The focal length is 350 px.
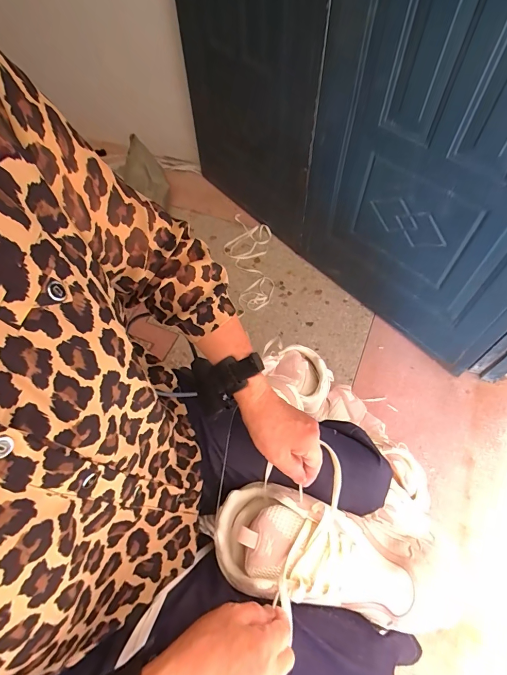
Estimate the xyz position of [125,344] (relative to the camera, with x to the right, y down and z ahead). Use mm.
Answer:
(-99, 5, 273)

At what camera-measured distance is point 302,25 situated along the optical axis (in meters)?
0.748

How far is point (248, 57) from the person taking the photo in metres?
0.951

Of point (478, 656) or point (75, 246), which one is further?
point (478, 656)

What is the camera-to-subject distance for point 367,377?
1.003 meters

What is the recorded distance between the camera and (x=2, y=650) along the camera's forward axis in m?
0.208

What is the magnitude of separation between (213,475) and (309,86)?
0.880m

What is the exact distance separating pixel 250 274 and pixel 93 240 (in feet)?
3.140

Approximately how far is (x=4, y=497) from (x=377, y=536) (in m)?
0.380

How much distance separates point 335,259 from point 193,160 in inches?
31.27

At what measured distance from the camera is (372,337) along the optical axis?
42.04 inches

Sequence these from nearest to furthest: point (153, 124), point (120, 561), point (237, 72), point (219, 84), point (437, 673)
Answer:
point (120, 561) → point (437, 673) → point (237, 72) → point (219, 84) → point (153, 124)

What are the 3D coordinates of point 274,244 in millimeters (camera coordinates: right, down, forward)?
(78, -341, 1289)

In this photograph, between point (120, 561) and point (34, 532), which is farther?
point (120, 561)

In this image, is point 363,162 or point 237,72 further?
point 237,72

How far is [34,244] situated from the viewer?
0.663 ft

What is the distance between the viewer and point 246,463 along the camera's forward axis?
436 mm

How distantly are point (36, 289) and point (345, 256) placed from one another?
3.227ft

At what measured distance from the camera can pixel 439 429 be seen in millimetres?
919

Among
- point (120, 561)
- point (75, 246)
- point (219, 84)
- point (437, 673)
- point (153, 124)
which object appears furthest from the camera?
point (153, 124)

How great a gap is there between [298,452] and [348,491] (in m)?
0.101

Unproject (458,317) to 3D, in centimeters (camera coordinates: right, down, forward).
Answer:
(52.0, -5.2, 88.9)

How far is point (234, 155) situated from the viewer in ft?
4.206
